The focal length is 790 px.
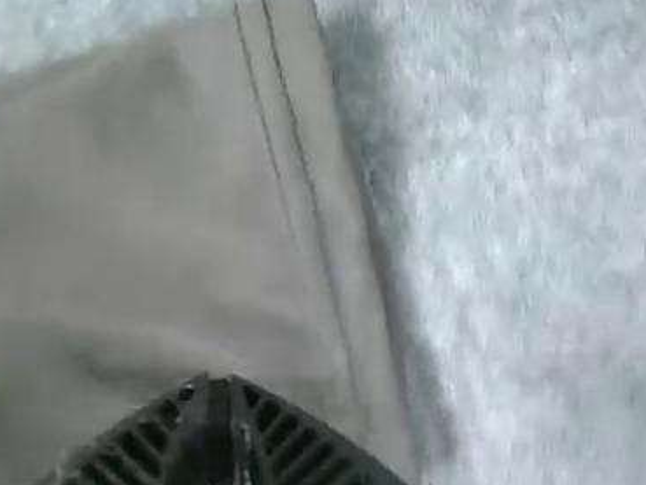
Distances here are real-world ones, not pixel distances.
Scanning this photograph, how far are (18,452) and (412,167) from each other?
137mm

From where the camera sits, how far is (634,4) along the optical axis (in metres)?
0.202

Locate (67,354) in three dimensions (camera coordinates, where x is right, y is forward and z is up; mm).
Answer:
(-71, 216, -31)

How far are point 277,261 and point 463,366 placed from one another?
0.063 metres

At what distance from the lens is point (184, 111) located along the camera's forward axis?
20.2 centimetres

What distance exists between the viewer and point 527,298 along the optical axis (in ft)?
0.722

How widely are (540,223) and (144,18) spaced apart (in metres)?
0.117

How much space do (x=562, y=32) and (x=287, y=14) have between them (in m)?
0.068

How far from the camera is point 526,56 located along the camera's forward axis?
20.6 centimetres

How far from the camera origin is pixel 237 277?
207 mm

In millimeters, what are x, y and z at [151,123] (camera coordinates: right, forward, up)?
(-44, 203, 30)

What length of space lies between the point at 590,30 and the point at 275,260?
0.096m

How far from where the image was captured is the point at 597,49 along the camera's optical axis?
0.671ft

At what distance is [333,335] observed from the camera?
20.9 cm

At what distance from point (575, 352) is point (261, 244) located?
9.2 cm

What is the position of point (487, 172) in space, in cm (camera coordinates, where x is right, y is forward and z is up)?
(4.3, 21.3, 1.8)

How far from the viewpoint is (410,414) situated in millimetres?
229

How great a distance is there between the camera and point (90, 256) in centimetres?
21.0
